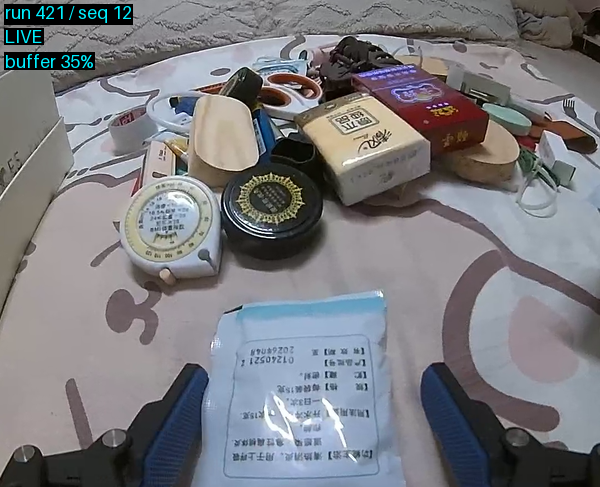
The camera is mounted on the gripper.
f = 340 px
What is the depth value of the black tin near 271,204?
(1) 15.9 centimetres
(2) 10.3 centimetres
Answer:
(1)
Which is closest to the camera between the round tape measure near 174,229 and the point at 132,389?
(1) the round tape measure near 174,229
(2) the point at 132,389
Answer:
(2)
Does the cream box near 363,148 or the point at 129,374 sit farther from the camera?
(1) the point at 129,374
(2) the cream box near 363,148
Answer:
(2)
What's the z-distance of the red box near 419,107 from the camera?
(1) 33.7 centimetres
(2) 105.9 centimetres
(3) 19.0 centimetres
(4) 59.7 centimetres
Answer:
(3)
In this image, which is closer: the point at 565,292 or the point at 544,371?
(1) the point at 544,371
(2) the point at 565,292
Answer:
(1)
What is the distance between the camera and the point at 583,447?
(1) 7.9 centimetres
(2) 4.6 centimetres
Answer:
(1)
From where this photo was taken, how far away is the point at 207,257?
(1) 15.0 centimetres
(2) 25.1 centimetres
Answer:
(1)
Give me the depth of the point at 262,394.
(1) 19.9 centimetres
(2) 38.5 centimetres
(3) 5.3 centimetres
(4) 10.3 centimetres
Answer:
(4)
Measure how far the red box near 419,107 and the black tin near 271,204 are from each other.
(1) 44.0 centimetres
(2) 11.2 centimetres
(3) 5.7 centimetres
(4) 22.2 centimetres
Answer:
(2)
